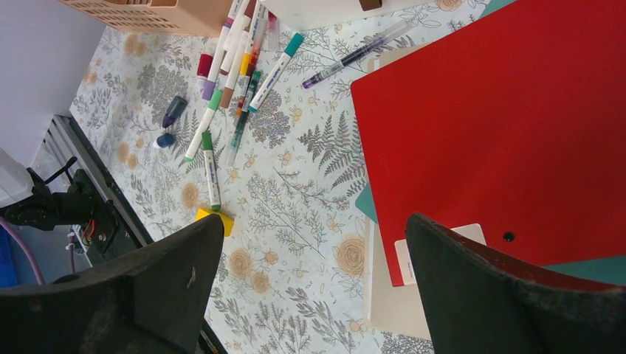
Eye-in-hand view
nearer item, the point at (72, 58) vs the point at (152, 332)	The point at (152, 332)
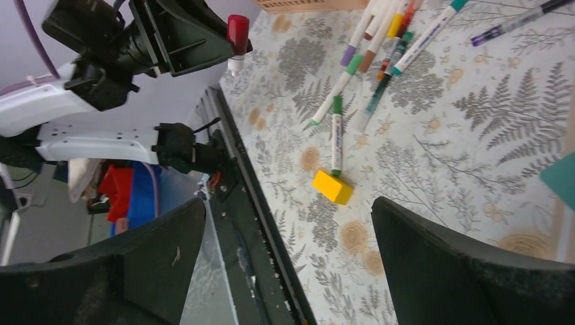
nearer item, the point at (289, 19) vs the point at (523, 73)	The point at (523, 73)
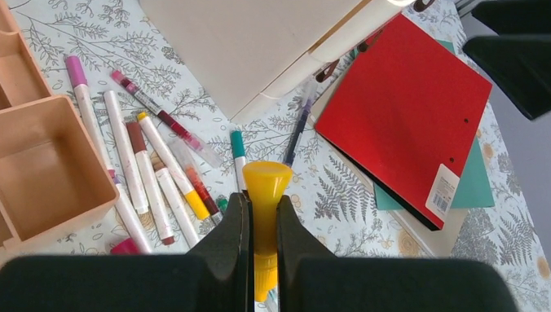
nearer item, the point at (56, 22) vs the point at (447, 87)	The point at (56, 22)
